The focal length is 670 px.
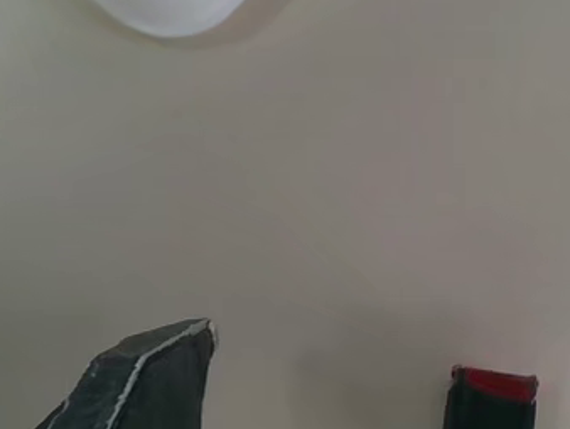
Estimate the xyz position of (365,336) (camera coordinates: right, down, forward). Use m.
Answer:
(0.016, 0.024, 0.130)

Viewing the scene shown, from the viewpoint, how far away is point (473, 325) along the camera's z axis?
0.128m

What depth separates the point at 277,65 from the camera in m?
0.147

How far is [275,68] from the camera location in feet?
0.481

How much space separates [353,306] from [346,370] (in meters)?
0.013

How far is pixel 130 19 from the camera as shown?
0.498 feet

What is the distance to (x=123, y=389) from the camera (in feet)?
0.236

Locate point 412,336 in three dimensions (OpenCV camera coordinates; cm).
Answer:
(2.5, 2.4, 12.9)

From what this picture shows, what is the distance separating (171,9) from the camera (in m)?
0.147

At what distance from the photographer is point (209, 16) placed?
14.9 cm

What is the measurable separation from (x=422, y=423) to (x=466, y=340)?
0.060 ft

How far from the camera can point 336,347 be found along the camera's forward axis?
13.0 centimetres

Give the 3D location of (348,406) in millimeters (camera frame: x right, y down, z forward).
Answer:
(12, 37, 126)

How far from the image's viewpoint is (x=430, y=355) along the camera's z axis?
12.8 cm

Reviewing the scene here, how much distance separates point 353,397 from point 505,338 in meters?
0.032
